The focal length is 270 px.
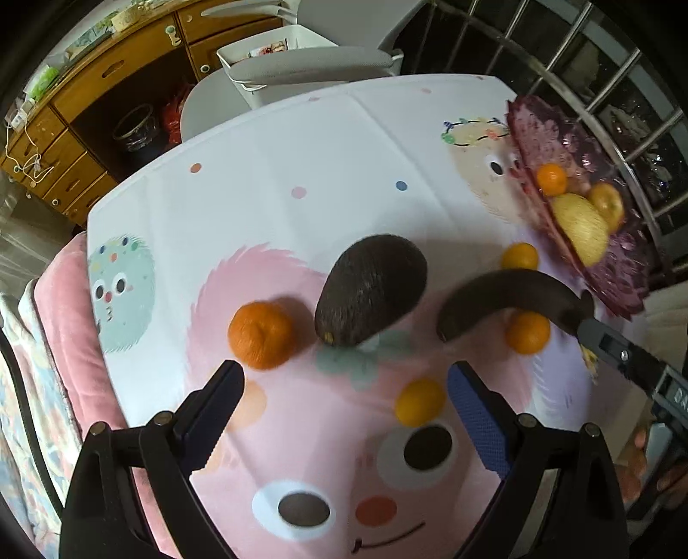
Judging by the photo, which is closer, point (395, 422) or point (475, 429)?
point (475, 429)

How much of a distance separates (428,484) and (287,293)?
7.55 inches

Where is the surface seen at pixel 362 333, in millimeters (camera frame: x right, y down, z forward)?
(12, 24, 153)

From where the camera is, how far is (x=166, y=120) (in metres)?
0.820

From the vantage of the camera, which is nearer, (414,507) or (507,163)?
(414,507)

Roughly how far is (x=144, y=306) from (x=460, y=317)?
0.251 m

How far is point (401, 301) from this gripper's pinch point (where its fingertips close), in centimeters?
4.9

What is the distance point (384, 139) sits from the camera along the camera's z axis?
8.99 inches

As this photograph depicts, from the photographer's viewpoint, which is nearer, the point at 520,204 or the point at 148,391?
the point at 148,391

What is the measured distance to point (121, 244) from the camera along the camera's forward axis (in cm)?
18.9

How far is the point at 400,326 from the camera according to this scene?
191 millimetres

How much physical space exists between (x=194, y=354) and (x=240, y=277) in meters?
0.070

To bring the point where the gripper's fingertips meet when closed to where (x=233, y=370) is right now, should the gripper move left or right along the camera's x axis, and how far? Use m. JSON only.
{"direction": "left", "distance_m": 0.046}

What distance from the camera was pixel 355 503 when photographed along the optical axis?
0.522ft

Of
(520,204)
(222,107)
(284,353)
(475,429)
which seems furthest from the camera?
(222,107)

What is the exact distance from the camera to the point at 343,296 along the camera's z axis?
149 millimetres

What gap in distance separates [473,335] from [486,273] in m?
0.050

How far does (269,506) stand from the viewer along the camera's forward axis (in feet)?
0.503

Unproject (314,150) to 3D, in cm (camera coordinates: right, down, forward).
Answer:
(-2.6, -13.1, 22.0)

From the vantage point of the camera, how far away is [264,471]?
6.33 inches

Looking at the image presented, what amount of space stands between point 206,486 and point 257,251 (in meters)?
0.201

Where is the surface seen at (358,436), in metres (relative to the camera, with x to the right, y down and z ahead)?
(0.011, 0.105, 0.172)

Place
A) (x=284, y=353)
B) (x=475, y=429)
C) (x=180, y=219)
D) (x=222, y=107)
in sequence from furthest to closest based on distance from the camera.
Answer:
(x=222, y=107), (x=180, y=219), (x=284, y=353), (x=475, y=429)

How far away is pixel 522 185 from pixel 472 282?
0.538 ft

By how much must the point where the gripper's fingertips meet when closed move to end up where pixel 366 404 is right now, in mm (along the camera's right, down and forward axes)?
(17, 46, 47)

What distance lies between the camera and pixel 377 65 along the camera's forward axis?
26.1cm

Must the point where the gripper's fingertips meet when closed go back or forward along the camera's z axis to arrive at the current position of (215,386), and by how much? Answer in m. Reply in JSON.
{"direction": "back", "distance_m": 0.043}
